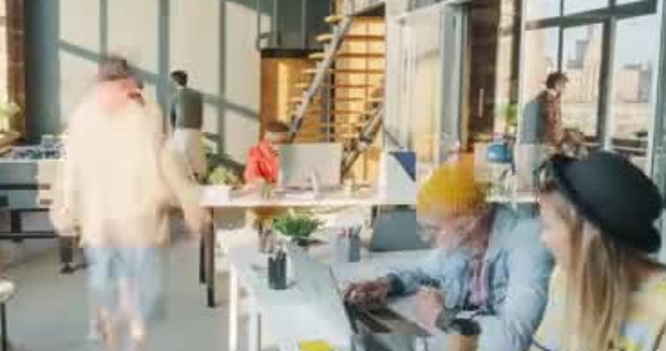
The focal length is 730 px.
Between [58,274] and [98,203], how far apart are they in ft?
8.15

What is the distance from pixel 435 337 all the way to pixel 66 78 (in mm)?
9129

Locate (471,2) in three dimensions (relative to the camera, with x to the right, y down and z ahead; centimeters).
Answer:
(120, -150, 628)

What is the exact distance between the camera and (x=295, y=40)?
35.9 ft

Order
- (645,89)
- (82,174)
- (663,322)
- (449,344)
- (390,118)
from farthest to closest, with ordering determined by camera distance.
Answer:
(390,118), (645,89), (82,174), (449,344), (663,322)

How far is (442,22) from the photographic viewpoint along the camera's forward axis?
21.1 feet

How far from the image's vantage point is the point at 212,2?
10.6 meters

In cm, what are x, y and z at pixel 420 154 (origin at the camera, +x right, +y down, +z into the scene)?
(88, -21, 730)

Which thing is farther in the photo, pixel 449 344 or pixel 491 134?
pixel 491 134

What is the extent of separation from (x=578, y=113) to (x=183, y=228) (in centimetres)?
451

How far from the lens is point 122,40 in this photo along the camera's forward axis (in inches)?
408

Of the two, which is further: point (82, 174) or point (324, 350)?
point (82, 174)

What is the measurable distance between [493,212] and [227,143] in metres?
8.67

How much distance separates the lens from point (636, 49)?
6.36m

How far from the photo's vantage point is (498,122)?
8819 mm

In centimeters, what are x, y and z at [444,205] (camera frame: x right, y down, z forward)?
(37, 10, 244)

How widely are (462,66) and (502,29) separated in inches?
110

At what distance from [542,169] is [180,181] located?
2.67 m

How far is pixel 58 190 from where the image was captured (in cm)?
614

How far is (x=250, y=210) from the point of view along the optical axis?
544cm

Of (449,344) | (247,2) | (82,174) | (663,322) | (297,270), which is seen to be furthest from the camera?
(247,2)

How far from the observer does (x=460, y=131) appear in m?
6.75

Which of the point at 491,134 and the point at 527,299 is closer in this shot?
the point at 527,299
